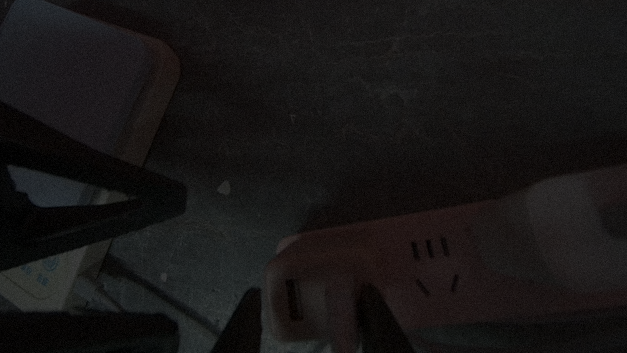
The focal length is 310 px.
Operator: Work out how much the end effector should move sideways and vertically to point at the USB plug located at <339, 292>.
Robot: 0.9 cm to the right, 1.3 cm up
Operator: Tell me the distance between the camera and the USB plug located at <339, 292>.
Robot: 8.5 cm
